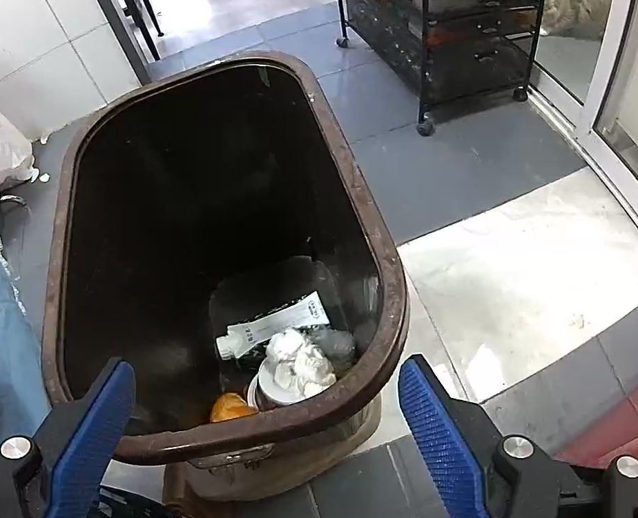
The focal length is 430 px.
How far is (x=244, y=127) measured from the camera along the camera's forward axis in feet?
1.243

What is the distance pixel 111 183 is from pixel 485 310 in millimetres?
647

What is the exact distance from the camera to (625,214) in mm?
790

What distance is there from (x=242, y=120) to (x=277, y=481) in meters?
0.407

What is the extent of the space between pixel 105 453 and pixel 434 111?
106.7cm

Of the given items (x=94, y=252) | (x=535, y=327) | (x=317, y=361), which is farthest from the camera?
(x=535, y=327)

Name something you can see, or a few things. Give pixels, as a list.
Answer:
- white tube (275, 327)

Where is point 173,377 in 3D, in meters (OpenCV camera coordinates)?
(-0.139, 0.116, 0.383)

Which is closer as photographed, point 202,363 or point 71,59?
point 202,363

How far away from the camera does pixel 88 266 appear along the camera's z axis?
0.275m

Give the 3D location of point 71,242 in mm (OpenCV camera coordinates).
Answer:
(-170, -11, 257)

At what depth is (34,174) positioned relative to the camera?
1092 mm

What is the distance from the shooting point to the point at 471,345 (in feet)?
2.314

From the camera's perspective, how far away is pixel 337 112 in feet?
3.424

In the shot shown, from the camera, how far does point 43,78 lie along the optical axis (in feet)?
3.434

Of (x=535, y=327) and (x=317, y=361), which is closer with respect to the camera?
(x=317, y=361)

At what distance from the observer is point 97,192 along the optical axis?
0.316 meters

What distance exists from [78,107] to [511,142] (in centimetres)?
130.9
